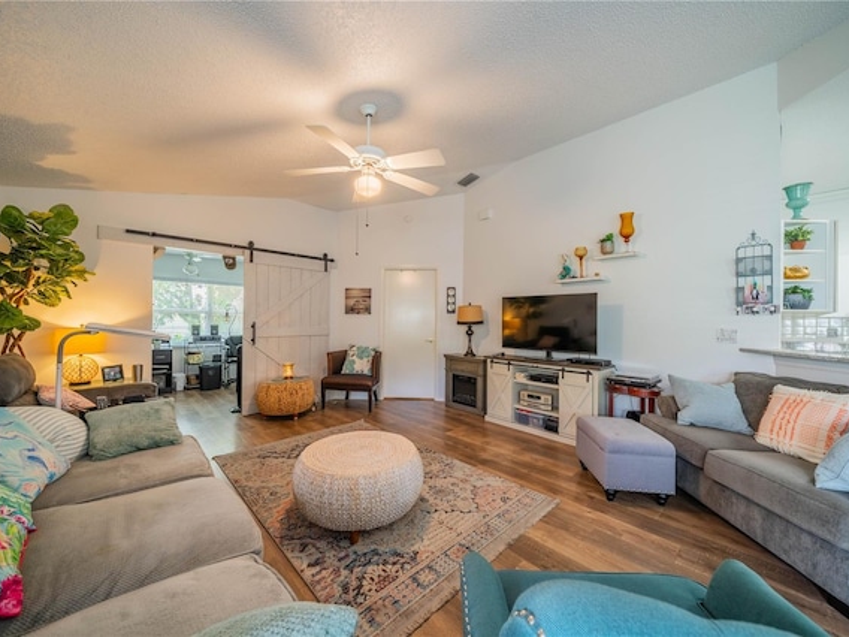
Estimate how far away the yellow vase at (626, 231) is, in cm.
334.2
